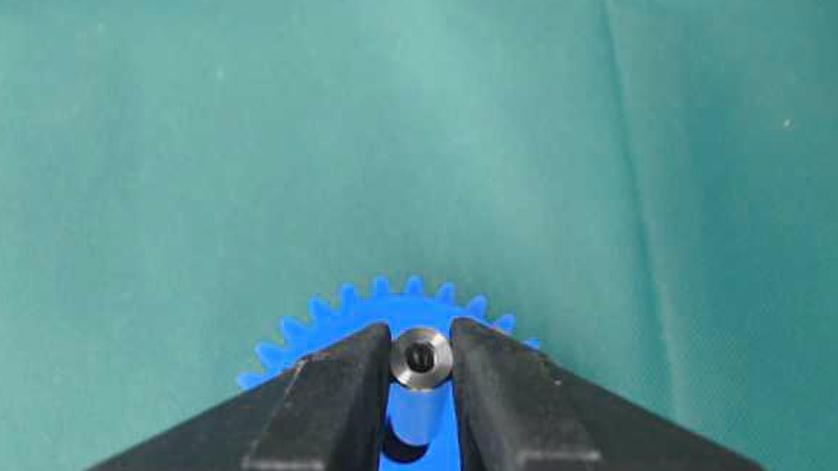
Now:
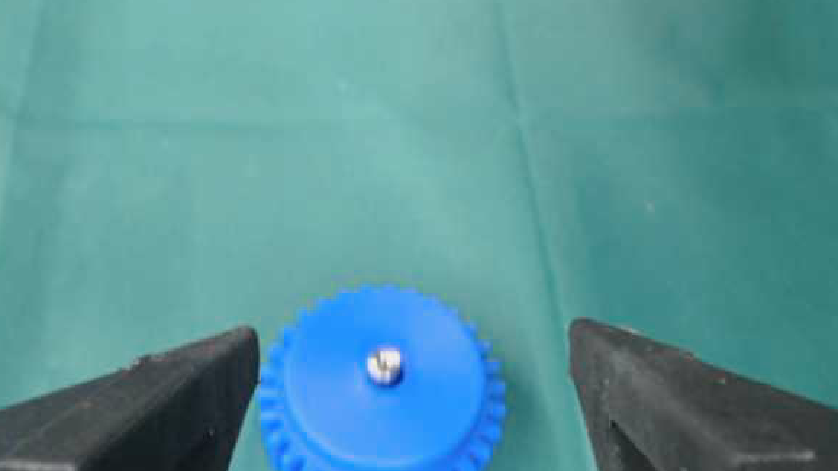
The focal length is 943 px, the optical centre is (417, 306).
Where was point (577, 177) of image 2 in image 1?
[686, 77]
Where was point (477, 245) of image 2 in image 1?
[540, 188]
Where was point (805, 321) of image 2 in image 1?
out of view
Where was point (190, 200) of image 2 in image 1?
[131, 121]
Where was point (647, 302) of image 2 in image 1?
[778, 272]
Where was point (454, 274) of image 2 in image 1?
[506, 233]
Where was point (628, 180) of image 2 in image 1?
[758, 81]
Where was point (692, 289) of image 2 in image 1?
out of view
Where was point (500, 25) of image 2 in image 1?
out of view
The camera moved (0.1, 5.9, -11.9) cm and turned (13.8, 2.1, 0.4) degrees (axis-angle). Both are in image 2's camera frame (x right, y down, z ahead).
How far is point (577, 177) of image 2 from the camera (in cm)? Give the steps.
Match in image 1: (686, 77)
Lens distortion: small
Without the rotation = (686, 77) rotated by (-13.8, -2.1, -0.4) degrees = (641, 308)
Shift in y = 308 - 177 = 131 px
Pixels from centre = 308 - 306 = 2 px
Depth = (focal length * move down - pixels from centre * move ahead) / shift = (943 * 5.9 - 2 * (-11.9)) / 131 = (5563.7 - (-23.8)) / 131 = 5587.5 / 131 = 42.7 cm
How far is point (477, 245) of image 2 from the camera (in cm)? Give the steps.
Match in image 1: (540, 188)
Lens distortion: small
Without the rotation = (540, 188) rotated by (-13.8, -2.1, -0.4) degrees = (505, 416)
Shift in y = 416 - 245 = 171 px
Pixels from centre = 416 - 306 = 110 px
Depth = (focal length * move down - pixels from centre * move ahead) / shift = (943 * 5.9 - 110 * (-11.9)) / 171 = (5563.7 - (-1309)) / 171 = 6872.7 / 171 = 40.2 cm
